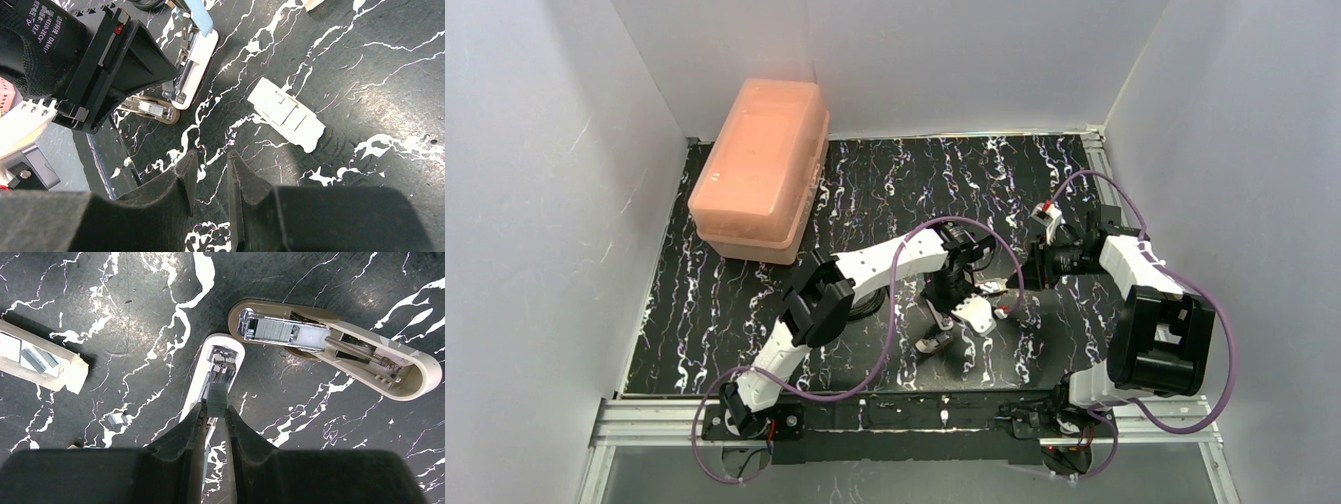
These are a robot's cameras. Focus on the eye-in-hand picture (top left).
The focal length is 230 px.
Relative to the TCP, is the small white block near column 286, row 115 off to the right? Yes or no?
yes
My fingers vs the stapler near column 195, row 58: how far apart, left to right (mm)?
22 mm left
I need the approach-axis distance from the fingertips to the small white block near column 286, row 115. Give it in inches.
about 2.5 in
